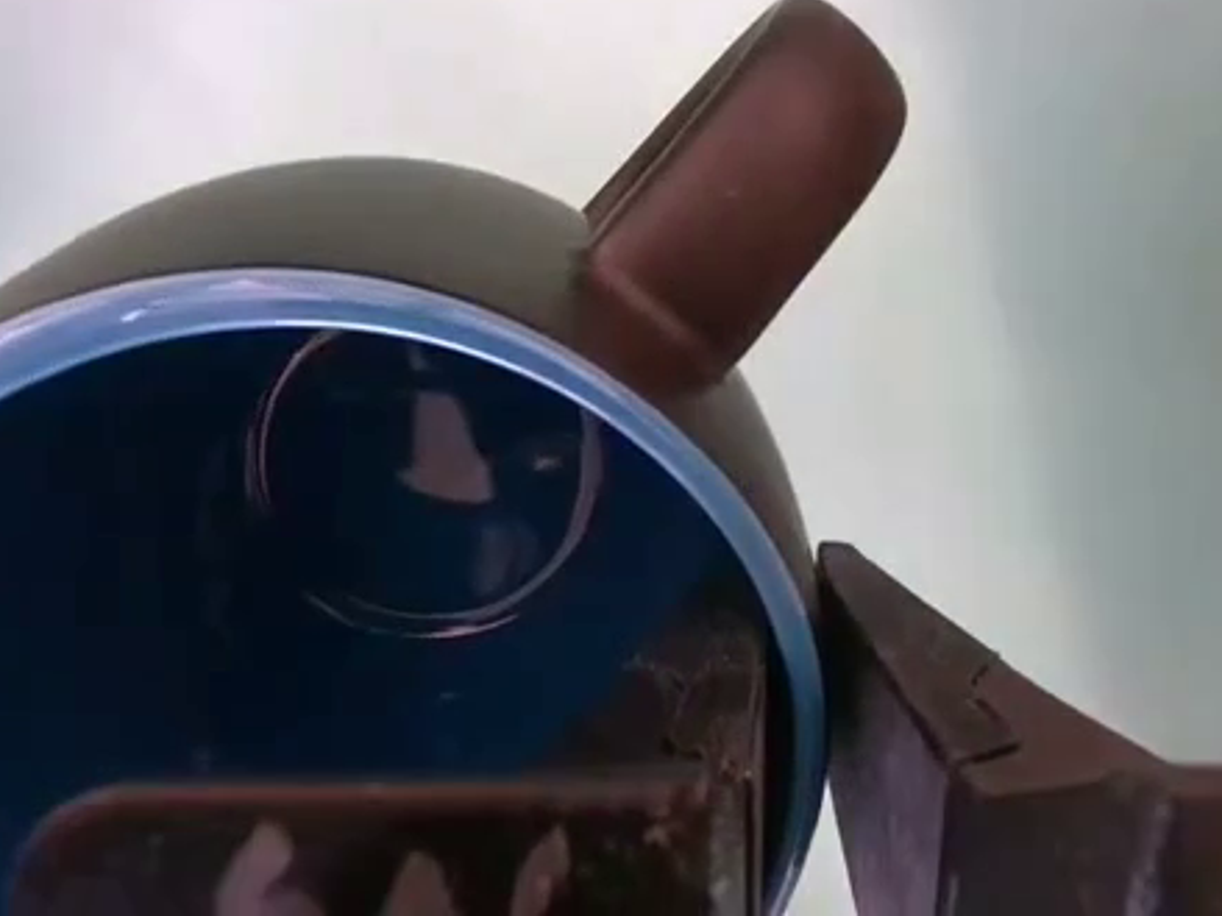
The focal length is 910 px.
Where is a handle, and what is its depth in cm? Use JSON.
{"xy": [741, 193], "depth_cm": 8.6}
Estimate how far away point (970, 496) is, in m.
0.303
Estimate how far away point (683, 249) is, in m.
0.087
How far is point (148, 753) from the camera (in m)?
0.116
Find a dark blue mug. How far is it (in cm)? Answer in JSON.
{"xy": [310, 555], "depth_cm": 14.0}
